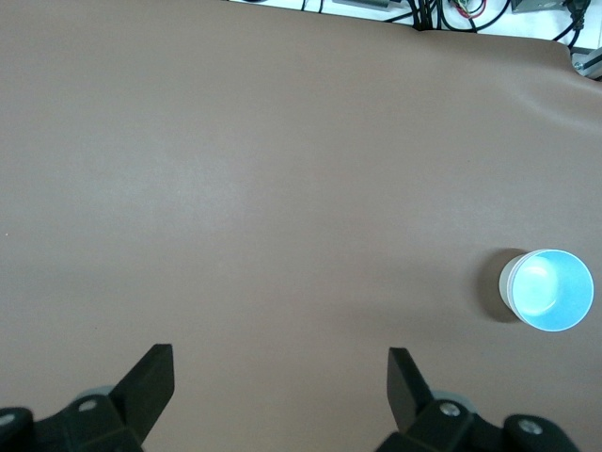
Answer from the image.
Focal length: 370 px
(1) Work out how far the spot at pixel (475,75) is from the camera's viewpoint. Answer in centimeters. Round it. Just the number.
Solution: 58
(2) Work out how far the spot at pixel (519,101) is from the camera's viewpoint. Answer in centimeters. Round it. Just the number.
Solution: 58
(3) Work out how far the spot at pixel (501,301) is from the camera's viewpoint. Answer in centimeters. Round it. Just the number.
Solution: 58
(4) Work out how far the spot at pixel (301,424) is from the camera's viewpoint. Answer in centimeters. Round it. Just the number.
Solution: 58
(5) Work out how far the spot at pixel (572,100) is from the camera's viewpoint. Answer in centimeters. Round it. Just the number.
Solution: 58
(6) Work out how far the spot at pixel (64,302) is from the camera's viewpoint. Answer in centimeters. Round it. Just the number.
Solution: 58
